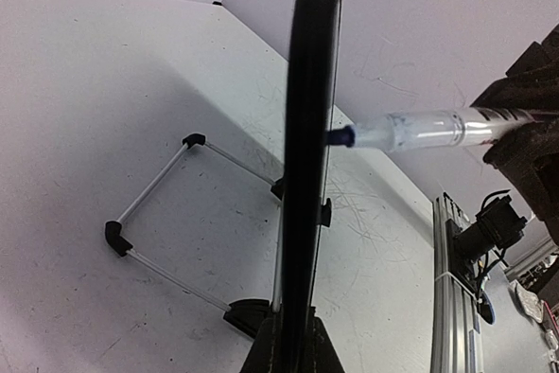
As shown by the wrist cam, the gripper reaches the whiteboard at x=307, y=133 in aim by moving up.
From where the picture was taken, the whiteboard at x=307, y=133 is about 4.7 centimeters away.
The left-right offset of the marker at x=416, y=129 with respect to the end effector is 2.7 centimeters to the right.
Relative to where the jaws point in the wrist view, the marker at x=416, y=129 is 6.4 centimeters up.
